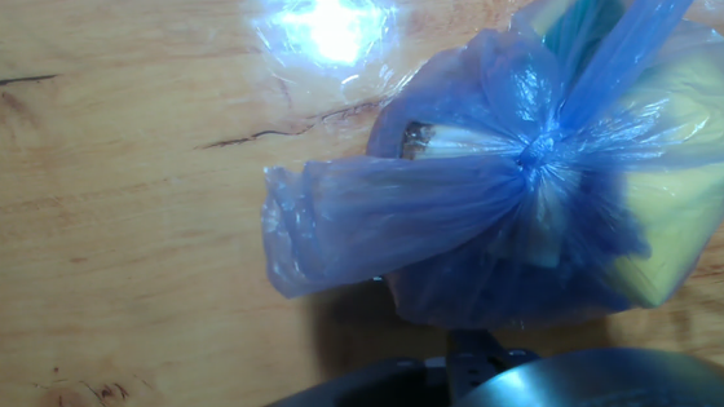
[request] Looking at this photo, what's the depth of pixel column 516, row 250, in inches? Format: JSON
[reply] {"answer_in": 12.8}
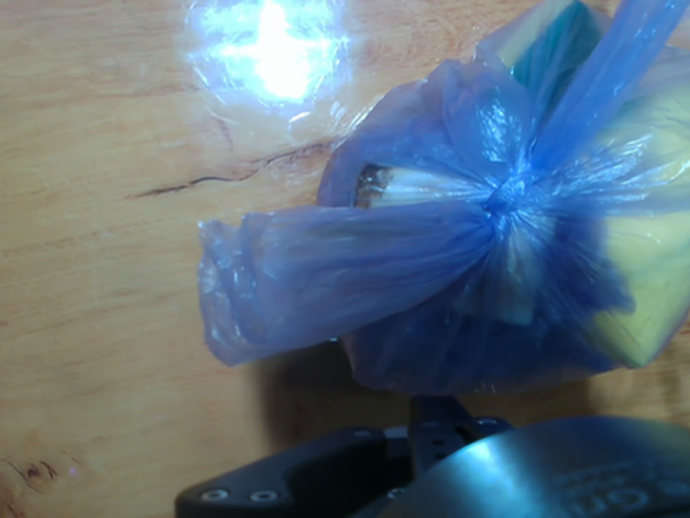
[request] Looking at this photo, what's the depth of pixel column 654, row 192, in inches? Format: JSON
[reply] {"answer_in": 12.0}
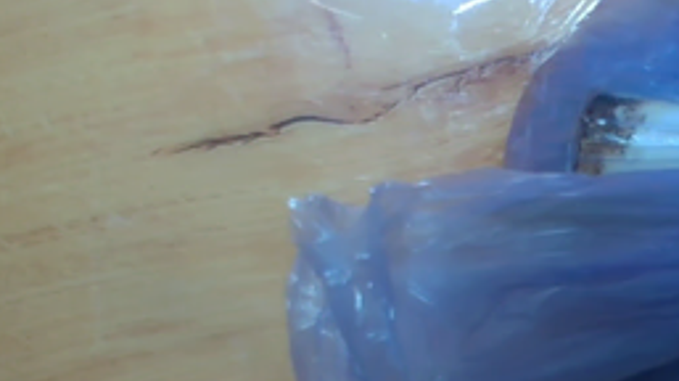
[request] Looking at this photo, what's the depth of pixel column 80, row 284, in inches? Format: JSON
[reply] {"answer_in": 16.9}
